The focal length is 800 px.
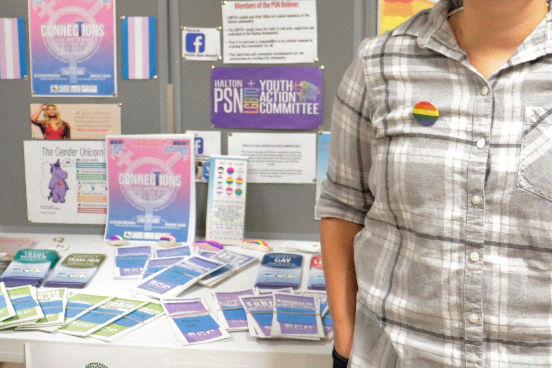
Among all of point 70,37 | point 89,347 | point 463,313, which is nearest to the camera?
point 463,313

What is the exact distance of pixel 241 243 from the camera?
2.15 meters

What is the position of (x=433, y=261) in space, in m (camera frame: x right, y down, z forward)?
(0.22, 0.11, 1.16)

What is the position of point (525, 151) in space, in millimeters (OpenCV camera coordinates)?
(332, -45, 1121)

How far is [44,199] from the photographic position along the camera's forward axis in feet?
7.15

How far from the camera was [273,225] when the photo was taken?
2208 millimetres

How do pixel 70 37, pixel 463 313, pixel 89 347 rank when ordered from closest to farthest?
pixel 463 313 → pixel 89 347 → pixel 70 37

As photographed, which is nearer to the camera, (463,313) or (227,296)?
(463,313)

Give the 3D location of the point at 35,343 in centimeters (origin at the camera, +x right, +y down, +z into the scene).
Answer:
(-49, 33, 160)

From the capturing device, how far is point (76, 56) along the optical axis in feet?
6.89

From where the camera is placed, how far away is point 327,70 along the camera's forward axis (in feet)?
6.93

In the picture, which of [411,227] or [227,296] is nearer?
[411,227]

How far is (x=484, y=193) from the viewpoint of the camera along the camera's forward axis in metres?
1.13

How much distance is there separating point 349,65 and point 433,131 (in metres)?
0.56

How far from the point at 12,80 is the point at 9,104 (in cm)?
7

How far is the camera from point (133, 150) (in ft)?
6.92

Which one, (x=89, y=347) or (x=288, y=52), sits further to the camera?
(x=288, y=52)

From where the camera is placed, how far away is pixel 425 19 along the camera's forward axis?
4.08 feet

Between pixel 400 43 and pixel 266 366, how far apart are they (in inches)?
28.4

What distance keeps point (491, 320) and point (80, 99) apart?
1.35 meters

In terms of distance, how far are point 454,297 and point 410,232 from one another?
11 cm

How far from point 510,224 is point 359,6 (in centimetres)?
110

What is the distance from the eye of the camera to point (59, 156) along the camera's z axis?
7.05ft
